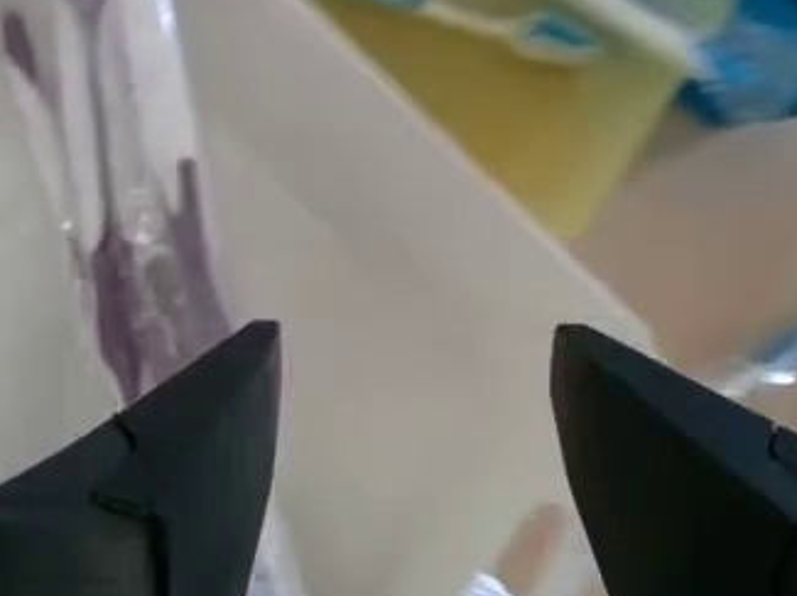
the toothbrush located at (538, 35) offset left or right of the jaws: Right: 2.3 in.
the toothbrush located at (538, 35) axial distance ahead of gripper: 7.3 in.
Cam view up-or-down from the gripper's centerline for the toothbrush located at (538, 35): Up.
